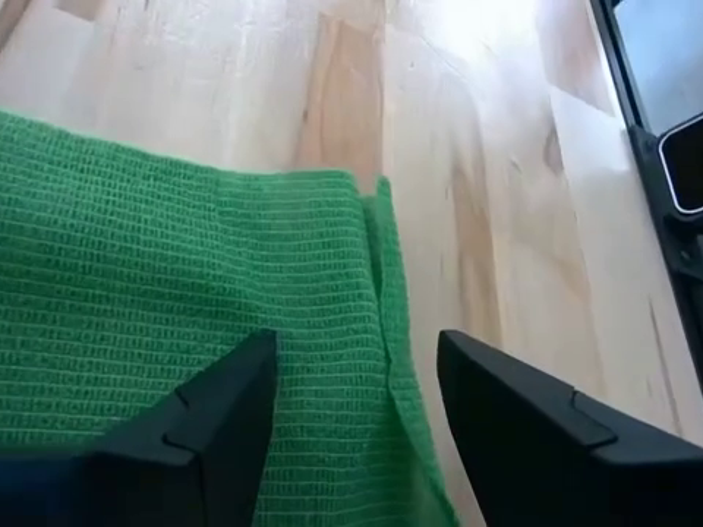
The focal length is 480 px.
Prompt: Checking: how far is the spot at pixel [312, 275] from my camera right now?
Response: 0.119 m

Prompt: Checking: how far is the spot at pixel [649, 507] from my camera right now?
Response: 0.051 m

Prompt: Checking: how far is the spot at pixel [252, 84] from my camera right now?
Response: 0.134 m

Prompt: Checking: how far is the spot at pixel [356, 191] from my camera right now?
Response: 0.136 m

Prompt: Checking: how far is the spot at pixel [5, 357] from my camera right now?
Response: 0.081 m

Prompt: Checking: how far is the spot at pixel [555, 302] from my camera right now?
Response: 0.169 m

